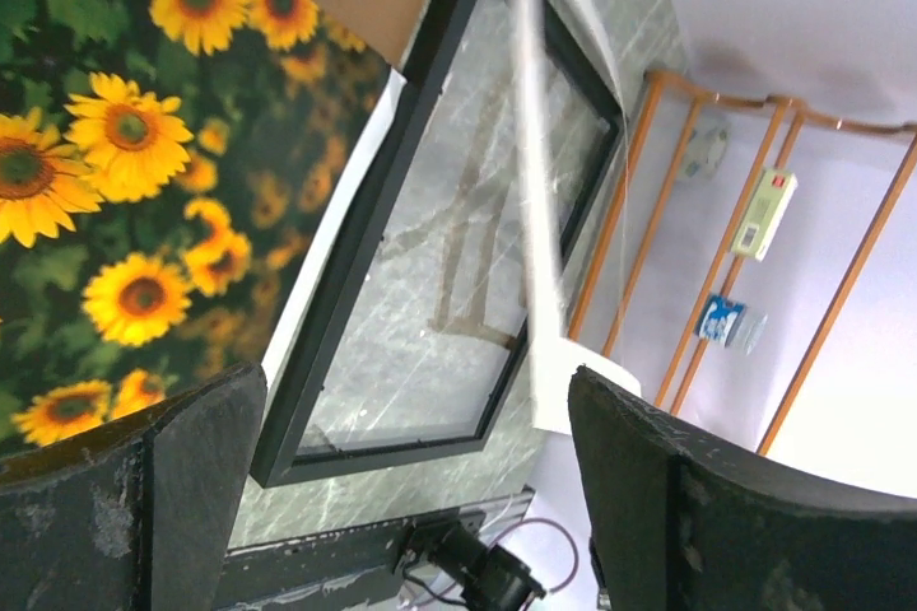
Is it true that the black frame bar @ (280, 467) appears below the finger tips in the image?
Yes.

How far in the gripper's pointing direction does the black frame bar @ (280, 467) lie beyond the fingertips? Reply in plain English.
I'd say 9.1 centimeters.

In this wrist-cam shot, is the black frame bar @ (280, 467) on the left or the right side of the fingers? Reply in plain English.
Left.

